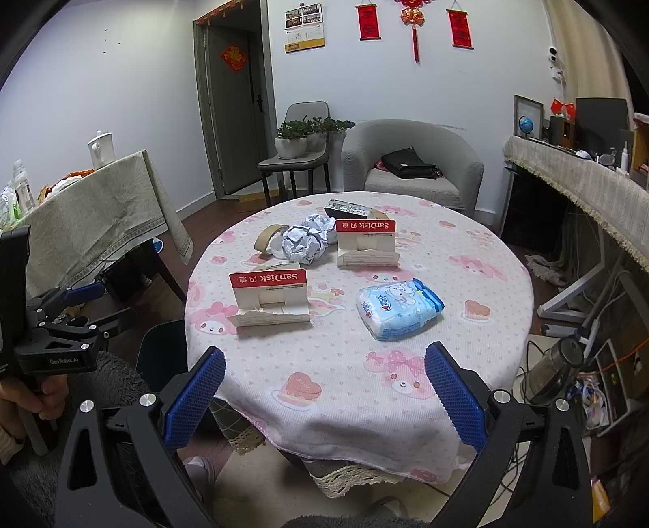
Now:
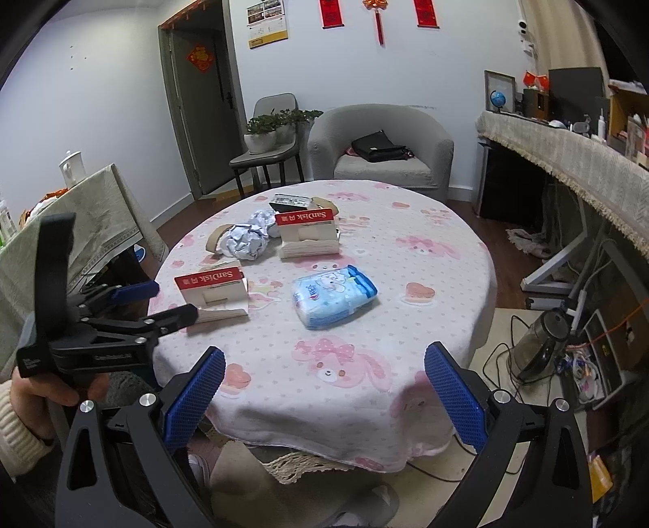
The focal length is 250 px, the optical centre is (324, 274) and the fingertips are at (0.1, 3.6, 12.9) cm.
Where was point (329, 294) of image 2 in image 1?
[401, 306]
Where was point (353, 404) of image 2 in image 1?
[428, 415]
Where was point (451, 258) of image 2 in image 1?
[500, 280]
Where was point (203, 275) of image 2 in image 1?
[264, 275]
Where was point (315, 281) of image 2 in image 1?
[384, 291]
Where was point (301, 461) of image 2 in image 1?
[354, 474]
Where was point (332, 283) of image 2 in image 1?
[401, 295]
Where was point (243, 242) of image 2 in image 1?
[301, 245]
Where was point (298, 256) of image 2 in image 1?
[357, 265]
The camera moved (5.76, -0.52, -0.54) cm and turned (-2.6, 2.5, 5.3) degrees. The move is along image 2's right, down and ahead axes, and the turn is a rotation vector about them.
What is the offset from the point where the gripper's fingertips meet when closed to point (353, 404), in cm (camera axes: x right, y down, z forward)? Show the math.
In image 1: (428, 415)
Lens distortion: too large to triangulate
Estimated depth ~ 16.3 cm
Right of the camera ~ 2.1 cm
Down from the camera ~ 9.5 cm
From the fingertips = (right, down, depth) - fingertips = (2.1, 9.5, 16.3) - (0.1, 3.6, 12.9) = (2.0, 5.9, 3.4) cm
Between the fingers? no
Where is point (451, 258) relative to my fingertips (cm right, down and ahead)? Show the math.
In image 1: (500, 280)
Lens distortion: too large to triangulate
Estimated depth ~ 27.6 cm
Right of the camera ~ 15.6 cm
Down from the camera ~ -1.9 cm
From the fingertips = (right, down, depth) - fingertips = (15.6, -1.9, 27.6) - (0.1, 3.6, 12.9) = (15.5, -5.5, 14.7) cm
Between the fingers? no
